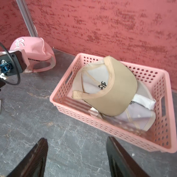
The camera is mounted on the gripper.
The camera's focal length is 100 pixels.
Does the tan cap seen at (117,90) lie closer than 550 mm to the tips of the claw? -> yes
